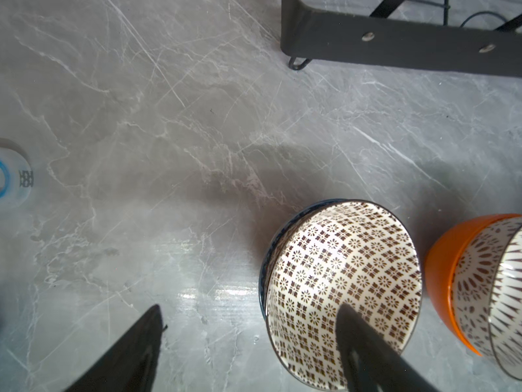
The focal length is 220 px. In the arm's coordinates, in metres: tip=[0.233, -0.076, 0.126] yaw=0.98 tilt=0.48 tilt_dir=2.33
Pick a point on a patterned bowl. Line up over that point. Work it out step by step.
Patterned bowl: at (342, 265)
Spot straight below the gripper: (238, 248)
Gap right in the image ≈ 0.083 m
Gap up in the image ≈ -0.007 m
Image right, in the arm's axes = (cos(yaw), sin(yaw)) = (cos(0.98), sin(0.98)) = (0.557, 0.830)
Image up, in the arm's axes = (-sin(yaw), cos(yaw)) = (-0.830, 0.557)
Move = gap right * image right + gap up * image up = 0.083 * (0.557, 0.830) + (-0.007) * (-0.830, 0.557) = (0.052, 0.065) m
Target = tip + move = (0.233, -0.076) + (0.052, 0.065) = (0.285, -0.011) m
Distance to move = sqrt(0.052^2 + 0.065^2) = 0.083 m
Lined up before moving (within 0.02 m)? 0.083 >= 0.02, so no
